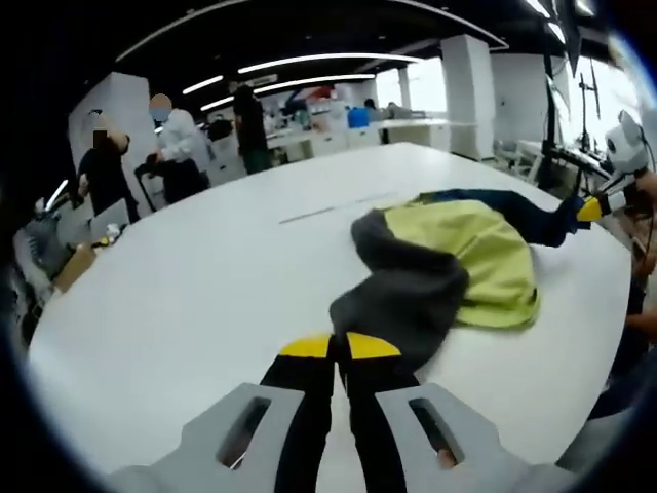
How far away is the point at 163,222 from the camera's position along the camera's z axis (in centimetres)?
68.2

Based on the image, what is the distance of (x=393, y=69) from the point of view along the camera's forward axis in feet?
14.477

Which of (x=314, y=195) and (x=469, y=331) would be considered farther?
(x=314, y=195)

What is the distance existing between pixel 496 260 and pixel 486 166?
2.074 feet

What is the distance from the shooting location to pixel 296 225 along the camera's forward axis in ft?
1.441

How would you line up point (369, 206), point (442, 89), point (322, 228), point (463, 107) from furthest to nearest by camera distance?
point (442, 89) > point (463, 107) > point (369, 206) > point (322, 228)

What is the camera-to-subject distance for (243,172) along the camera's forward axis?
2113mm

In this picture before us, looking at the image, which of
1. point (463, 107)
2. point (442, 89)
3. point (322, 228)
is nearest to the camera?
point (322, 228)

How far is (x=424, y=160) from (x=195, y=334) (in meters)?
0.854

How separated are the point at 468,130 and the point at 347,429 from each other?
14.396ft

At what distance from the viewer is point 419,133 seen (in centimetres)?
270.9

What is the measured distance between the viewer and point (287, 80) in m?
4.575

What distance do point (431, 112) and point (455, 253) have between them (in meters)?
5.228

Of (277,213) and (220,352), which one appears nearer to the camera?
(220,352)

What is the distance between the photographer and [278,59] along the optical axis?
10.999 feet

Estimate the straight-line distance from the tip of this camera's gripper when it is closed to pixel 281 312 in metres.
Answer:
0.147

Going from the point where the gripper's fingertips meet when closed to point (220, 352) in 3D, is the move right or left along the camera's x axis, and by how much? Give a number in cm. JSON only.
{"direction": "left", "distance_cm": 13.5}

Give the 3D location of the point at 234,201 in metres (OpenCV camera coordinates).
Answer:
(-0.343, -0.136, 0.663)

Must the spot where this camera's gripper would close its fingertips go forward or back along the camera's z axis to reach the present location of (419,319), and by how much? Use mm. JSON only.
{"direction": "forward", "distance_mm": 36}

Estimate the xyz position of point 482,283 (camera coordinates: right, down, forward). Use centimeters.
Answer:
(17.2, 4.9, 21.3)

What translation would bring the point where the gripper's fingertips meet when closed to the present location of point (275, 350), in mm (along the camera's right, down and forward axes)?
(-63, 65, 82)

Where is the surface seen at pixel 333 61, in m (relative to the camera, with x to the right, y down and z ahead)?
(-0.113, -4.782, 4.285)

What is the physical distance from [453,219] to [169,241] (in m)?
0.686

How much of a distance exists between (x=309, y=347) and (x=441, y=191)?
0.453 meters

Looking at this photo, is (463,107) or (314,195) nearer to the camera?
(314,195)

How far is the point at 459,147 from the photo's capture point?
346.4 cm

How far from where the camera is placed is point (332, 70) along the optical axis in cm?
468.0
